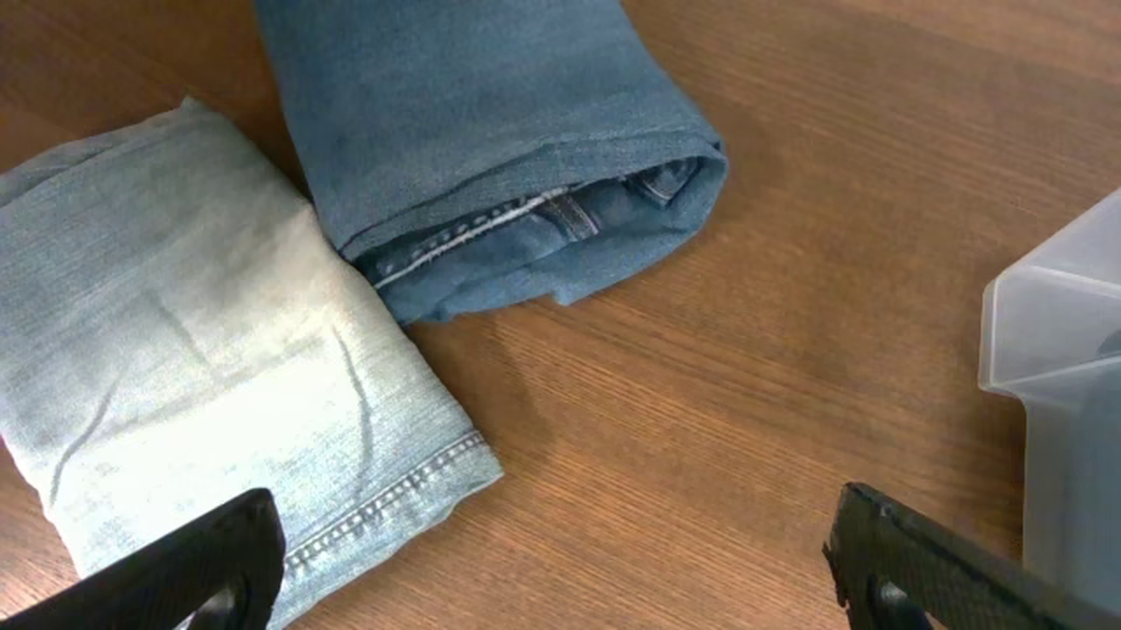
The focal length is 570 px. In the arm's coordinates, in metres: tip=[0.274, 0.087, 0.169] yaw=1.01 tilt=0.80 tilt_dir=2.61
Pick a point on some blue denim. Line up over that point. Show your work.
Blue denim: at (512, 158)
Where the gripper would land: (569, 518)
Gap right in the picture ≈ -0.026 m
Gap up in the picture ≈ 0.151 m
Picture right, in the arm's axes = (cos(yaw), sin(yaw)) = (cos(1.01), sin(1.01)) = (0.532, 0.847)
Picture up, in the arm's axes = (-sin(yaw), cos(yaw)) = (-0.847, 0.532)
Move = gap right × picture right + gap up × picture up = -0.026 × (0.532, 0.847) + 0.151 × (-0.847, 0.532) = (-0.142, 0.058) m
Target = tip + move = (0.274, 0.087) + (-0.142, 0.058) = (0.132, 0.145) m
Length of the move = √((-0.142)² + 0.058²) = 0.153 m
Already lined up (within 0.02 m)? 0.153 ≥ 0.02, so no
